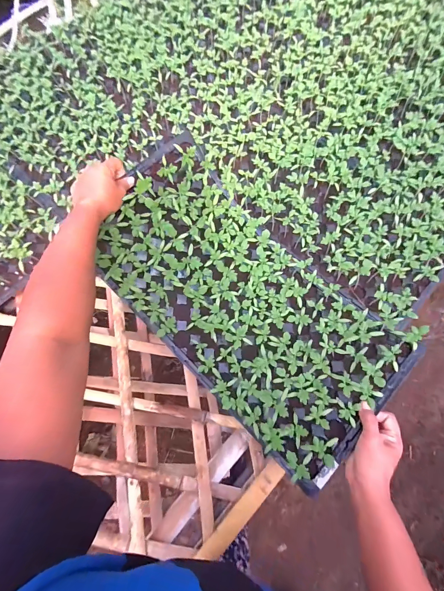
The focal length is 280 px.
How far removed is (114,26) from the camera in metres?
0.725

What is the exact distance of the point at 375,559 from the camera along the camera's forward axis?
1.030 feet

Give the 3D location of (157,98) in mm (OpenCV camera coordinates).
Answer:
(-154, -473, 667)

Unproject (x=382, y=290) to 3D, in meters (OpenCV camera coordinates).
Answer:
(0.289, -0.009, 0.501)

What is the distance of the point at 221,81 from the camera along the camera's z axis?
683 millimetres

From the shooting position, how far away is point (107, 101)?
0.662m

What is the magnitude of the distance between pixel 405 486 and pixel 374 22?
156.7cm

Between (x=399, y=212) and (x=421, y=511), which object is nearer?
(x=399, y=212)

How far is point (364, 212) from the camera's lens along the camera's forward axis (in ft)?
1.808

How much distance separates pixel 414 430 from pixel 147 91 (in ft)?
5.036

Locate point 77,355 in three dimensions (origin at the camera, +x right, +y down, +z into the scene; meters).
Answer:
(-0.149, 0.062, 0.288)

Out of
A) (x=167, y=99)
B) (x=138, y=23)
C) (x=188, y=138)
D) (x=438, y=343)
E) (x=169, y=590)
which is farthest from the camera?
(x=438, y=343)

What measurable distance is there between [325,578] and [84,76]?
172.2 cm

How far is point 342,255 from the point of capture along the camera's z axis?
0.523 meters

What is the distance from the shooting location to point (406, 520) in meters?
1.076

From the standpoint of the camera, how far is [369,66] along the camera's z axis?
0.672 m

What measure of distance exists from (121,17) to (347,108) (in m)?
0.643

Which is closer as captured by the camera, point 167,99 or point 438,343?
point 167,99

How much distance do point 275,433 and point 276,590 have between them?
1.054m

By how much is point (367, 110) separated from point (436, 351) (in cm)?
113.9

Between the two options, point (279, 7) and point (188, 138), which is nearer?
point (188, 138)

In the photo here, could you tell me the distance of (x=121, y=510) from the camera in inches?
20.97

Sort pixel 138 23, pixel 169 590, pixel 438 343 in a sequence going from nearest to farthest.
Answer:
pixel 169 590, pixel 138 23, pixel 438 343
